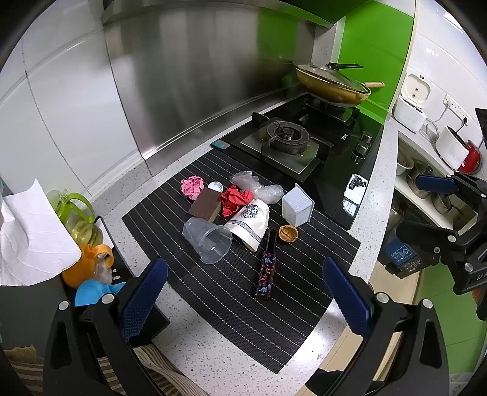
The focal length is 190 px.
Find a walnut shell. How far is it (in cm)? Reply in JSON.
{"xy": [288, 234], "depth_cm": 34.1}
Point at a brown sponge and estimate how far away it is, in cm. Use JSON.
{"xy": [205, 207], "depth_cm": 35.3}
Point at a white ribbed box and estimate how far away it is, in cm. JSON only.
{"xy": [297, 206], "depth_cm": 30.5}
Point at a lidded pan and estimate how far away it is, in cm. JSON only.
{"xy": [332, 82], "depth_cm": 47.7}
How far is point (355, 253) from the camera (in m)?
0.326
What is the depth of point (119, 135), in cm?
30.8
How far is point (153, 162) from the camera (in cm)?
41.4
